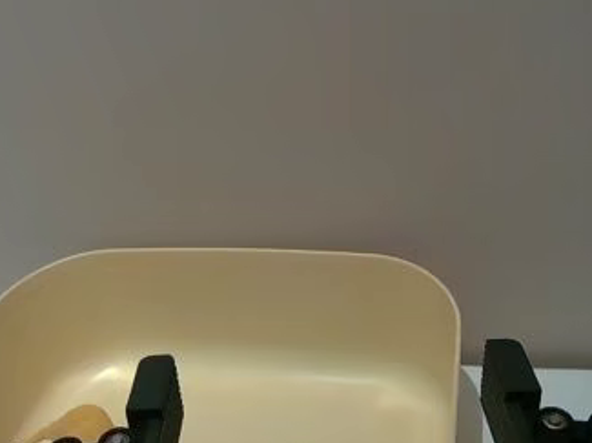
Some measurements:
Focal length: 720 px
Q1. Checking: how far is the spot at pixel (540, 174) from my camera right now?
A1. I'd estimate 332 millimeters.

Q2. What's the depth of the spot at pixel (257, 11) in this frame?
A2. 312 millimeters from the camera.

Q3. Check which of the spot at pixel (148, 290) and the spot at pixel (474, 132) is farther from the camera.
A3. Probably the spot at pixel (148, 290).

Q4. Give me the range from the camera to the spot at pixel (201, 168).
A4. 372 millimeters, roughly.

